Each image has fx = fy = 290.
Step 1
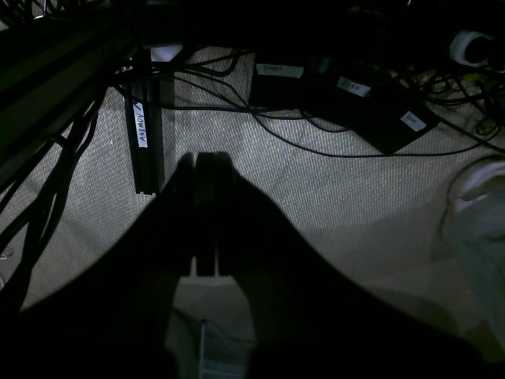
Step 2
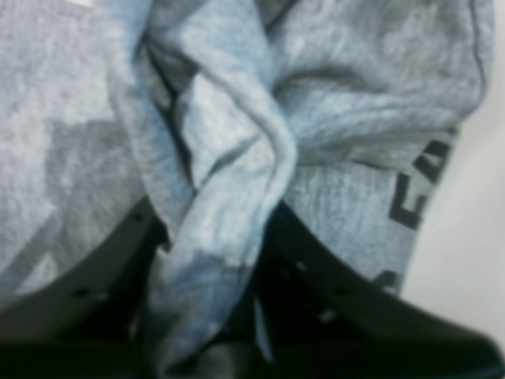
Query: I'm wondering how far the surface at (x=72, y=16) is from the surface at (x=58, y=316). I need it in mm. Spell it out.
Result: One hundred twenty-two millimetres.
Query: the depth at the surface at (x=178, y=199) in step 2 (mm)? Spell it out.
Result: Eighty-four millimetres.
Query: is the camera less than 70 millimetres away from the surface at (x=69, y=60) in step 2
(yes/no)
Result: No.
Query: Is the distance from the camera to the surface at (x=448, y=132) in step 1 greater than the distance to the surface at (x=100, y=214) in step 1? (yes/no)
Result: No.
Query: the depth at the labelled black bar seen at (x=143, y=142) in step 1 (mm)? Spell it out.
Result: Six hundred seventy-two millimetres.
